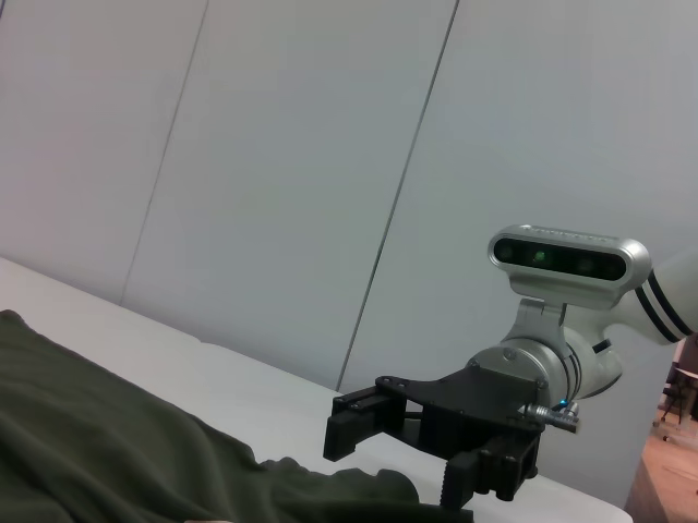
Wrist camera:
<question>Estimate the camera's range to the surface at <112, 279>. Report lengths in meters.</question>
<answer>1.044 m.</answer>
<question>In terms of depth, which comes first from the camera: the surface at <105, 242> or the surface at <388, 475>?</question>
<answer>The surface at <388, 475>.</answer>
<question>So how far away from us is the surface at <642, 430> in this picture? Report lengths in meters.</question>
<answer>0.790 m.</answer>
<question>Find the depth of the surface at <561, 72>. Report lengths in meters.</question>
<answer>0.843 m.</answer>
